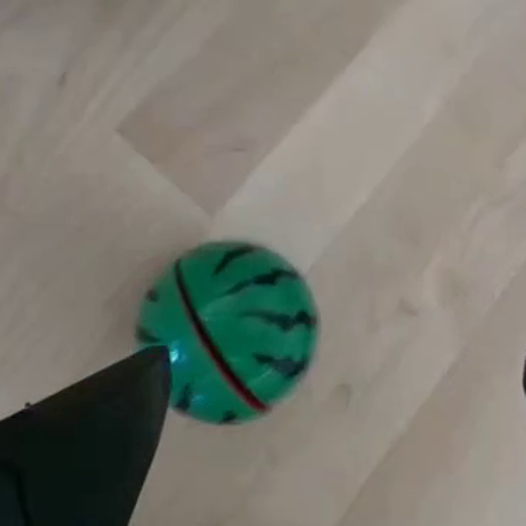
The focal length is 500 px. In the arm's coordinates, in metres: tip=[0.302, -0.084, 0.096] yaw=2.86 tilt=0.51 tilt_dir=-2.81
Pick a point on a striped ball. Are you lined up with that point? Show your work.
Striped ball: at (229, 310)
Going straight down, the gripper lands at: (265, 329)
Error right in the image ~ -0.010 m
Error up in the image ~ 0.006 m
Image right, in the arm's axes = (cos(yaw), sin(yaw)) = (cos(2.86), sin(2.86)) = (-0.961, 0.278)
Image up, in the arm's axes = (-sin(yaw), cos(yaw)) = (-0.278, -0.961)
Move = error right * image right + error up * image up = -0.010 * (-0.961, 0.278) + 0.006 * (-0.278, -0.961) = (0.008, -0.009) m
Target = tip + move = (0.302, -0.084) + (0.008, -0.009) = (0.310, -0.093) m
Distance to move = sqrt(0.008**2 + (-0.009)**2) = 0.012 m
Lined up (within 0.02 m)? 0.012 < 0.02, so yes
